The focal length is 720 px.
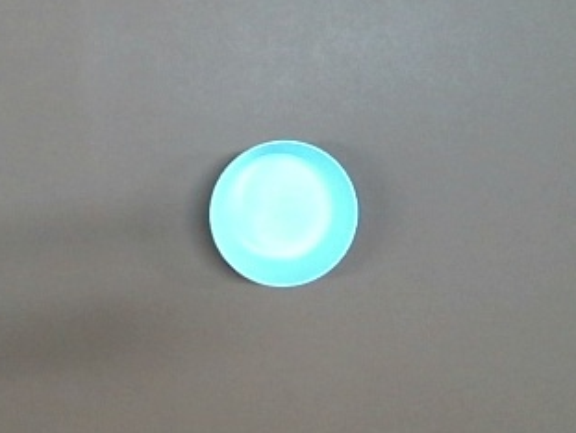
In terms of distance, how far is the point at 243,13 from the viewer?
0.598m

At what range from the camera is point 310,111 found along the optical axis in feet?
2.023

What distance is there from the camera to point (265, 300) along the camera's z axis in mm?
637

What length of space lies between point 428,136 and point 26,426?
441mm

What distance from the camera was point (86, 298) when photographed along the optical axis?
61.9cm

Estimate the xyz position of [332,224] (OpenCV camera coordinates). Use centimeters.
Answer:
(3.5, 0.7, 61.1)

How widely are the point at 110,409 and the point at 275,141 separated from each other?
0.927ft

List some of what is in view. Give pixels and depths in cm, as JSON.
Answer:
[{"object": "blue bowl", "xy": [280, 213], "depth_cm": 61.6}]

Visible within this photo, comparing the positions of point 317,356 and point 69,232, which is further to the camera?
point 317,356

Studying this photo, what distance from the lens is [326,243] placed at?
0.611 m

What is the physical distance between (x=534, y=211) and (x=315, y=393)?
247 mm

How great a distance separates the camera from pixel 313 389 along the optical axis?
0.654m

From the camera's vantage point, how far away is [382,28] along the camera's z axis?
2.011 feet

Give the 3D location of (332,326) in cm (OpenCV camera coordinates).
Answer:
(3.8, 9.7, 64.7)

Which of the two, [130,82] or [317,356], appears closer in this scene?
[130,82]

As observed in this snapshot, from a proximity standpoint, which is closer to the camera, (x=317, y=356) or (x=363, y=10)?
(x=363, y=10)

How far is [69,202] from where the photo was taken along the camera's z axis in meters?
0.605

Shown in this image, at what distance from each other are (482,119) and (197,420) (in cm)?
36.4
